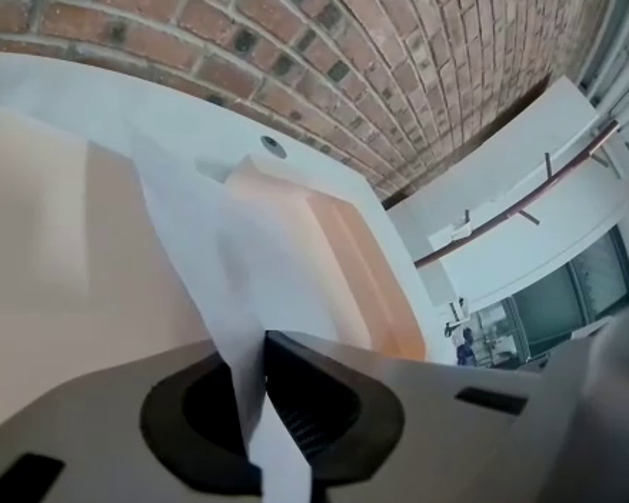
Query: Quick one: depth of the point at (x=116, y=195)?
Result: 12.0 centimetres
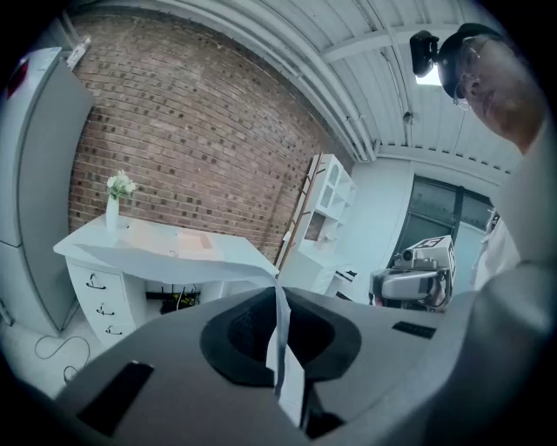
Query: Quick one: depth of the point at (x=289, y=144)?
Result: 131.7 centimetres
